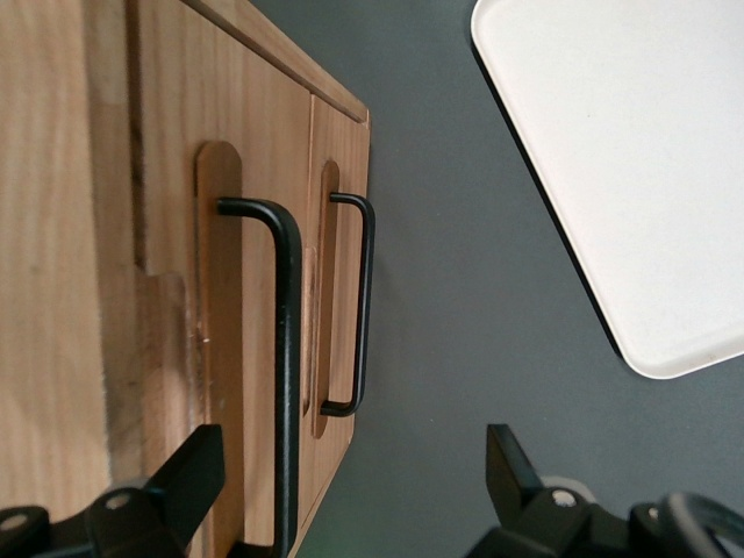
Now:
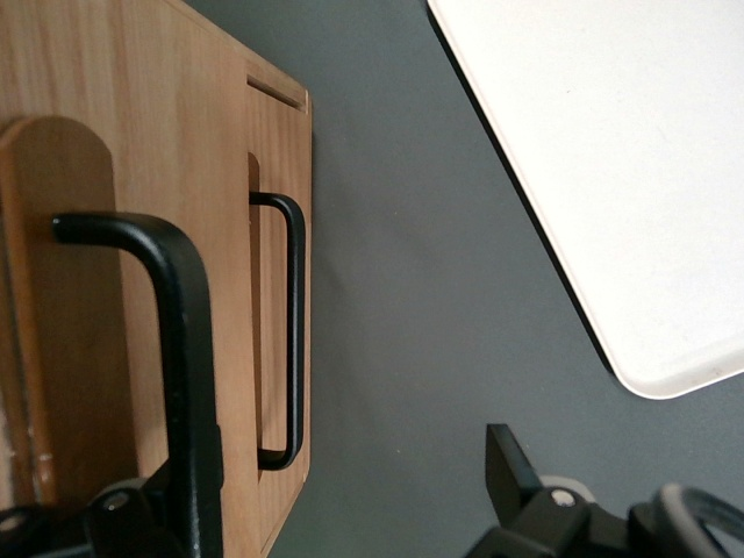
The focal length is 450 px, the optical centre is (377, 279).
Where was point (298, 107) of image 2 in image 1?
[361, 123]
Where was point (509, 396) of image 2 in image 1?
[530, 375]
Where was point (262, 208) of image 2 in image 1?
[339, 206]
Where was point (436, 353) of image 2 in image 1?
[468, 335]
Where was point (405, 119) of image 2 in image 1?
[449, 135]
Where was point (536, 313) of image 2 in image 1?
[556, 302]
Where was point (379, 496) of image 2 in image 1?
[413, 460]
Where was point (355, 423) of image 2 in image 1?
[395, 395]
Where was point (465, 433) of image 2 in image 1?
[491, 405]
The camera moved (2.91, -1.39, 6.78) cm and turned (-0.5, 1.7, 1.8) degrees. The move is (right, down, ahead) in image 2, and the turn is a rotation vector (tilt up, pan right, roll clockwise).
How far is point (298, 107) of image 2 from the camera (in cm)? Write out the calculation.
In image 1: (361, 123)
Lens distortion: small
Corrected for the turn = (361, 123) rotated by (0.5, -1.7, -1.8) degrees = (343, 119)
Disparity in x = 343 - 298 = 45 px
Pixels from centre = 343 - 377 = -34 px
Depth = (focal length · move right - pixels from centre · move ahead) / disparity = (450 · 2.91 - (-34) · 6.78) / 45 = (1309.5 - (-230.52)) / 45 = 1540.02 / 45 = 34.2 cm
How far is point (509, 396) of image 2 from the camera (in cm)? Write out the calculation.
In image 1: (530, 375)
Lens distortion: small
Corrected for the turn = (530, 375) rotated by (0.5, -1.7, -1.8) degrees = (518, 365)
Disparity in y = 365 - 396 = -31 px
Pixels from centre = 365 - 279 = 86 px
Depth = (focal length · move down - pixels from centre · move ahead) / disparity = (450 · (-1.39) - 86 · 6.78) / (-31) = (-625.5 - 583.08) / (-31) = -1208.58 / (-31) = 39.0 cm
